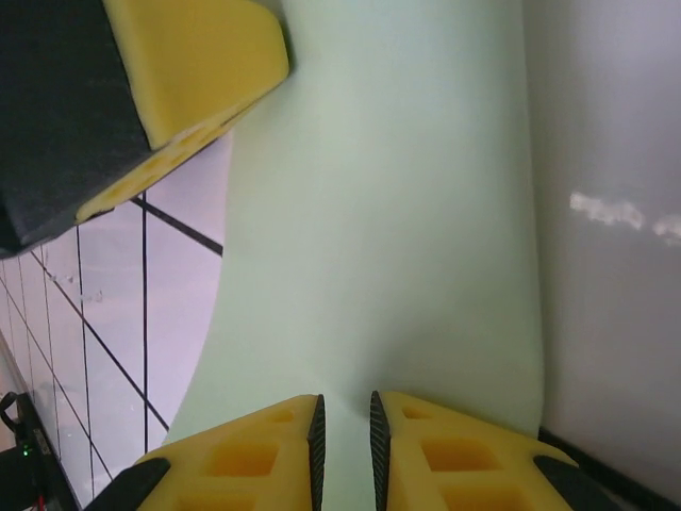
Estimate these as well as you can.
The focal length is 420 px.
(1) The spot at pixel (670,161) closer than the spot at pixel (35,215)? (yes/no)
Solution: Yes
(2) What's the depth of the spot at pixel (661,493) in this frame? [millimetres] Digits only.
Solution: 62
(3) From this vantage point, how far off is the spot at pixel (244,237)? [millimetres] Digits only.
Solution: 129
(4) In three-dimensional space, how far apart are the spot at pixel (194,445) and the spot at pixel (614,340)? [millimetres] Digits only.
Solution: 68
